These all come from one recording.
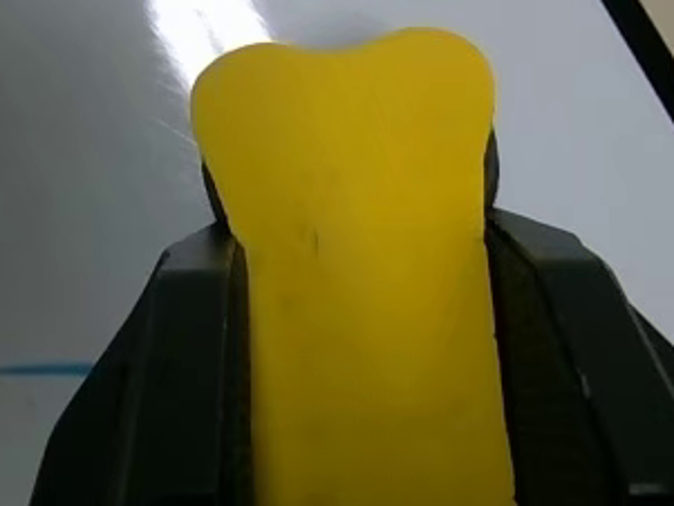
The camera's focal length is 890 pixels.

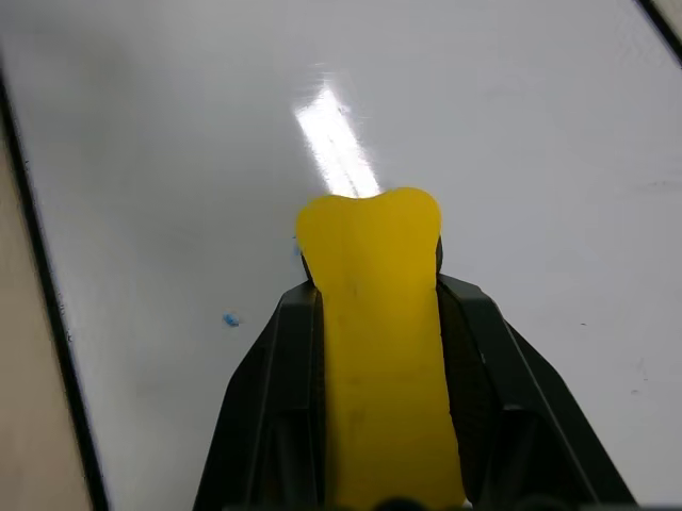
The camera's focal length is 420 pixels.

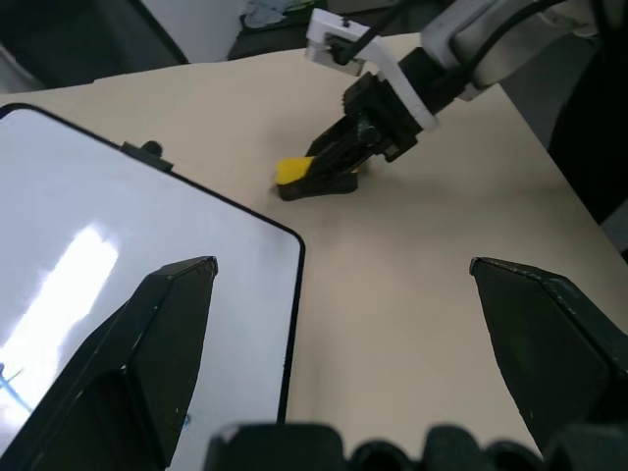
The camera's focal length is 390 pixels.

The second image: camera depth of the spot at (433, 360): 8.1 cm
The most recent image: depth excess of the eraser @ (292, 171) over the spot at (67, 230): 12.4 cm
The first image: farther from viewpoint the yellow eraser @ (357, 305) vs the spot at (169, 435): the yellow eraser @ (357, 305)
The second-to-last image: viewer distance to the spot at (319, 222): 9.4 cm
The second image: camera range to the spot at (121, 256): 12.4 cm
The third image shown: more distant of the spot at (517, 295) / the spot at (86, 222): the spot at (86, 222)
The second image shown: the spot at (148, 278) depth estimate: 12.3 cm
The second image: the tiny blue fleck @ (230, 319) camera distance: 11.9 cm
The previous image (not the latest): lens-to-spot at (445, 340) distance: 8.2 cm
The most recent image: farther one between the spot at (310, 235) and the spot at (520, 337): the spot at (310, 235)
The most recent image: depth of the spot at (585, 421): 6.2 cm
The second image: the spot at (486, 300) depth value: 7.8 cm
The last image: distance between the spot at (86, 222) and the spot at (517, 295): 20.1 cm
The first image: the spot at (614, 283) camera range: 8.2 cm
